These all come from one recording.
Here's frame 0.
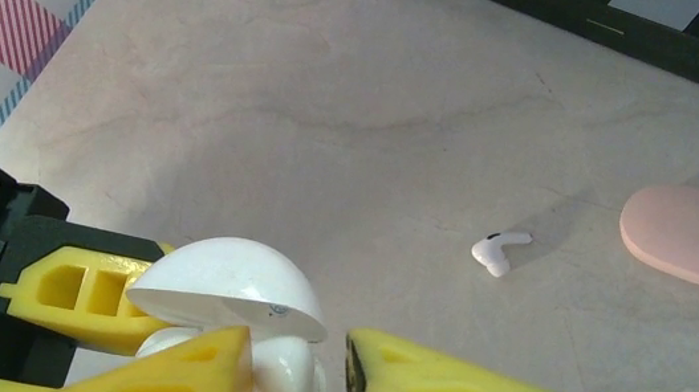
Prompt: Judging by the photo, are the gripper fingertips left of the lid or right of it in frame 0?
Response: Right.

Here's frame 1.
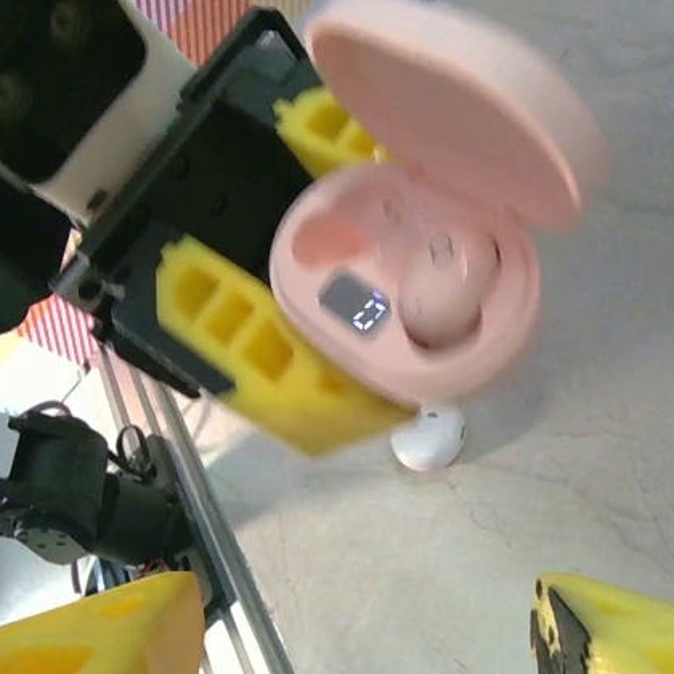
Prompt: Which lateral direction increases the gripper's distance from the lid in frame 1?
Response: Left.

